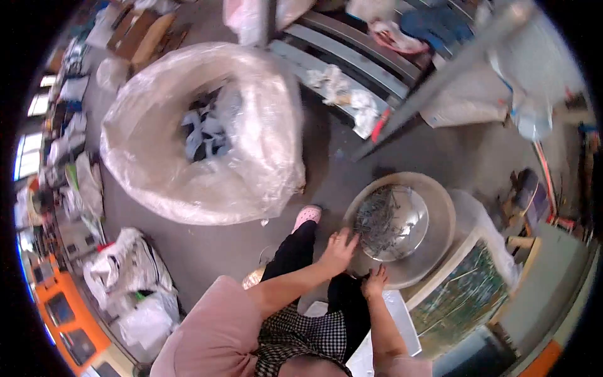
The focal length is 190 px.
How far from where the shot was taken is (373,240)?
0.908m

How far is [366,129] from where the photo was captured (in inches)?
21.31

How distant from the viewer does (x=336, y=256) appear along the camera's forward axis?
48.2 cm

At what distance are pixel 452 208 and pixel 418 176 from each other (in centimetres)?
22.2

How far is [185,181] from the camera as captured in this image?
56.7 centimetres

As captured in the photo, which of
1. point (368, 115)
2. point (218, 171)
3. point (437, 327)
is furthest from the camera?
point (437, 327)

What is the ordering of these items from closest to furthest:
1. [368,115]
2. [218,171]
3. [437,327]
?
1. [368,115]
2. [218,171]
3. [437,327]

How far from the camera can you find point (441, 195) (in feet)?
2.380

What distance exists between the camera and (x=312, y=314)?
3.085 feet

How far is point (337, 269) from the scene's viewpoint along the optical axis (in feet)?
1.530

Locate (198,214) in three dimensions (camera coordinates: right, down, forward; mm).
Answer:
(-351, 61, 529)

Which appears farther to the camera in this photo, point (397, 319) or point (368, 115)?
point (397, 319)

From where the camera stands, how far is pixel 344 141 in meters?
0.863

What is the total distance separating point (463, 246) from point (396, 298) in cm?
40.6

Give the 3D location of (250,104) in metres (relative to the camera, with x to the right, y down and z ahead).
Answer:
(-0.167, -0.250, 0.475)

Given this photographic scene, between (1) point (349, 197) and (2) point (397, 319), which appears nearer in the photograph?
(2) point (397, 319)

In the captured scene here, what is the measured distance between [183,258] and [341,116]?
4.522 ft

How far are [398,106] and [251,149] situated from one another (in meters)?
0.485

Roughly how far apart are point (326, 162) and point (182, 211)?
0.654 meters

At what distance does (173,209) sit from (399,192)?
0.936 meters

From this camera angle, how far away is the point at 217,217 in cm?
55.1

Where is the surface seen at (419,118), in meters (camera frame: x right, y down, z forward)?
(0.546, -0.384, 0.804)

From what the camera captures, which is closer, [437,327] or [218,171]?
[218,171]
